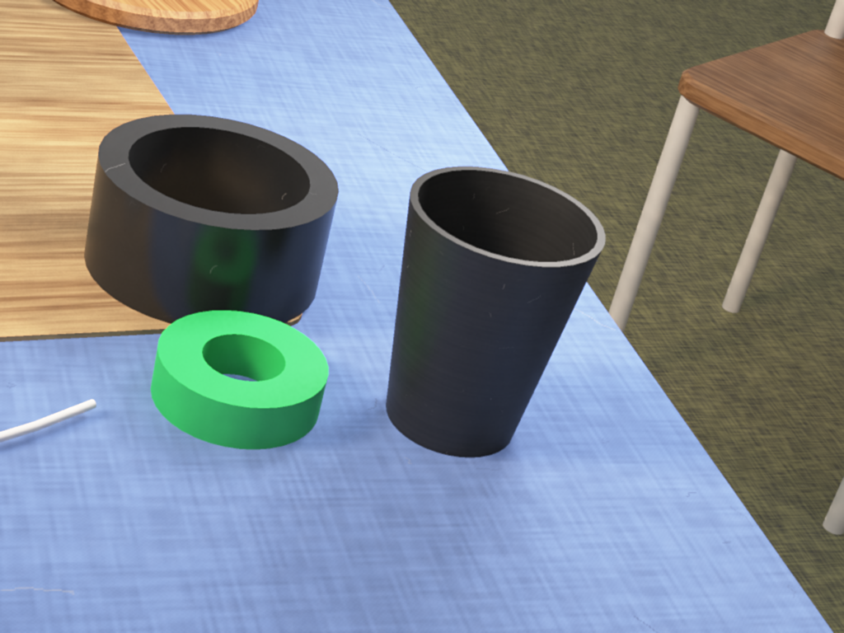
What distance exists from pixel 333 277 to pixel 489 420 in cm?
13.6

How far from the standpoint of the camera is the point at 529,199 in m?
0.63

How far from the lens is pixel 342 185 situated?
799 millimetres

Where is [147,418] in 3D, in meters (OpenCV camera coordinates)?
(-0.101, 0.038, 0.599)

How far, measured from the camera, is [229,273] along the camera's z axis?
0.64 metres

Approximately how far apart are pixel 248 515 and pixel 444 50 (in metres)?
2.69

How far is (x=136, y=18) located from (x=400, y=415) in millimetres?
367

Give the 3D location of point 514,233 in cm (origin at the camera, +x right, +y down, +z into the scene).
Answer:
(3.6, -3.3, 63.6)

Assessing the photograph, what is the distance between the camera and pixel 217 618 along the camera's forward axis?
51.7 centimetres

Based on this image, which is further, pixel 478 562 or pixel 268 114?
pixel 268 114

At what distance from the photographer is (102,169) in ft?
2.13

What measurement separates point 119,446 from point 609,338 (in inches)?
9.69

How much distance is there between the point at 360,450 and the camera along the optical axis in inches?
24.11

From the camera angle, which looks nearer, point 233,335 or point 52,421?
point 52,421

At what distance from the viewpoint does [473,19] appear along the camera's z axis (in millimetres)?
3372

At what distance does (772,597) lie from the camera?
0.59 meters

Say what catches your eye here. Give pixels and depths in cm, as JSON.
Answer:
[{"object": "cup", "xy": [482, 303], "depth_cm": 57.8}]

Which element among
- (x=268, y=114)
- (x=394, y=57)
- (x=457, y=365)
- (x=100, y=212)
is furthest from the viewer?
(x=394, y=57)
